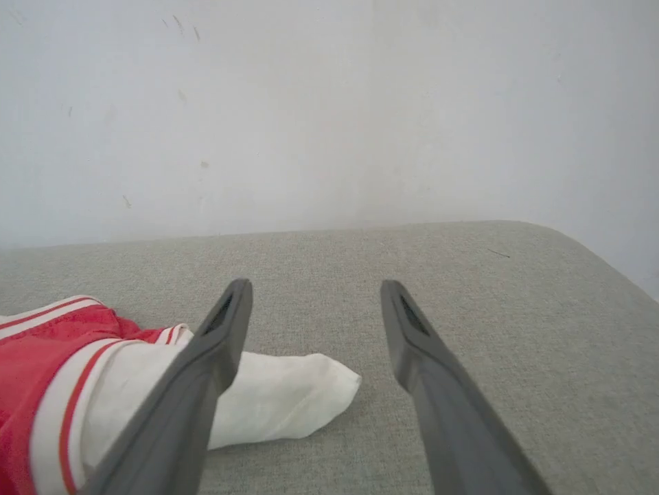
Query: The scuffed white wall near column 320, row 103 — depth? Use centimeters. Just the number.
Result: 42.3
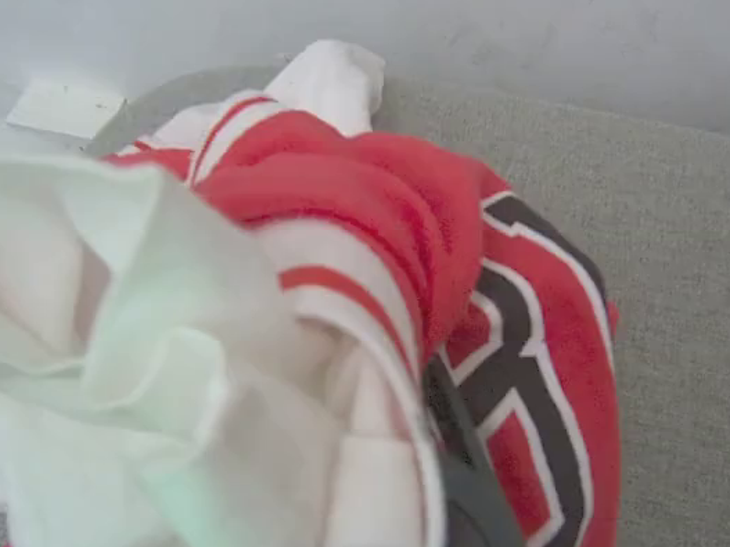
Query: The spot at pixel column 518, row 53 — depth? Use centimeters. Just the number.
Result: 39.7
